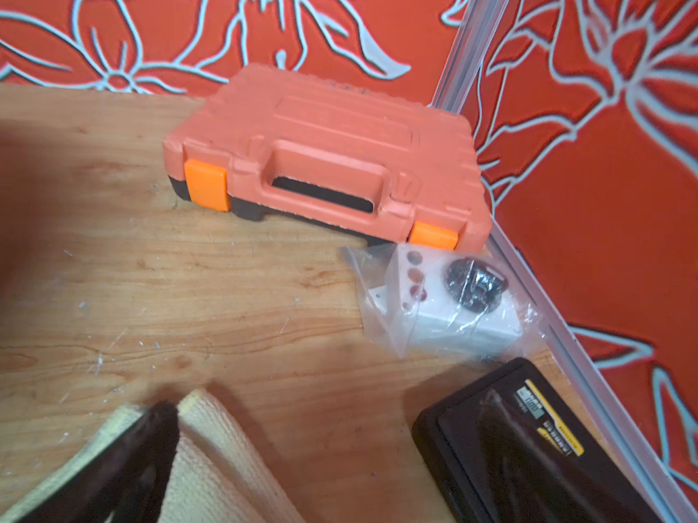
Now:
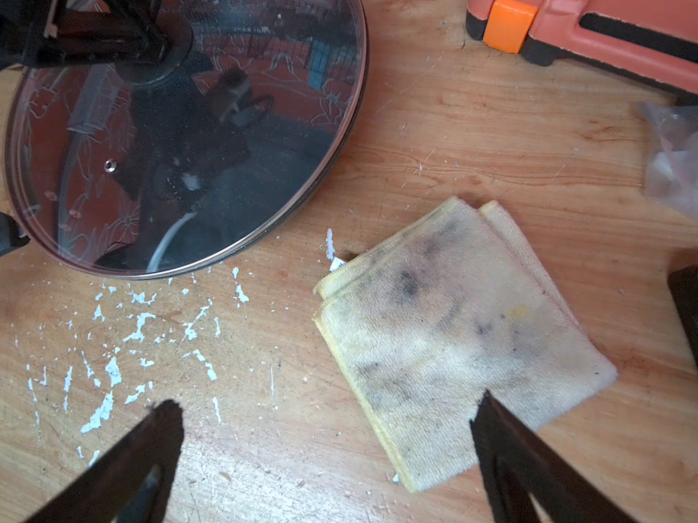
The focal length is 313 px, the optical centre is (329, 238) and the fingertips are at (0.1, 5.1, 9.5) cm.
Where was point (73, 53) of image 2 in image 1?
out of view
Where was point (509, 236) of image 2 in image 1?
[220, 442]
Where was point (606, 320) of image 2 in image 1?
out of view
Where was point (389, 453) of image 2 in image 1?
out of view
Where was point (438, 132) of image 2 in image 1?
[134, 305]
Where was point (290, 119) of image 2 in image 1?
out of view
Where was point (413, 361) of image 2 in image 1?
out of view
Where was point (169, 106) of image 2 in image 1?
out of view
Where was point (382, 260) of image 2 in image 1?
out of view
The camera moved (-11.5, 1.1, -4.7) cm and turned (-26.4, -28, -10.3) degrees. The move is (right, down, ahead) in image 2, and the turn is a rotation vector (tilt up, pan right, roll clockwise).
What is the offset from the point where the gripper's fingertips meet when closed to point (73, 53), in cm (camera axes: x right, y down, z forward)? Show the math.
Same point in image 1: out of view, so can't triangulate
Depth ≈ 19.6 cm
Right of the camera ≈ -16.1 cm
Down from the camera ≈ -10.8 cm
Offset = (right, down, depth) − fingertips = (-16.1, -10.8, 19.6) − (0.1, 5.1, 9.5) = (-16.2, -15.9, 10.1) cm
If I closed now, would that point be between the fingertips? no
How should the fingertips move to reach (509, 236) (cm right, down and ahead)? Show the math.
Same point in image 1: (220, 442)
Lens distortion: small
Without the rotation = (220, 442) rotated by (26.4, 28, 10.3) degrees = (367, 263)
Parallax in x = 367 − 509 = -142 px
Pixels from centre = 367 − 329 = 38 px
Depth = (focal length × move right − pixels from centre × move ahead) / parallax = (313 × (-11.5) − 38 × (-4.7)) / (-142) = (-3599.5 − (-178.6)) / (-142) = -3420.9 / (-142) = 24.1 cm
Right of the camera = (x − centre x) × depth / focal length = (509 − 329) × 24.1 / 313 = 13.9 cm
Down from the camera = (y − centre y) × depth / focal length = (236 − 238) × 24.1 / 313 = -0.2 cm
Offset = (right, down, depth) − fingertips = (13.9, -0.2, 24.1) − (0.1, 5.1, 9.5) = (13.8, -5.3, 14.6) cm
If I closed now, would that point be between the fingertips? no
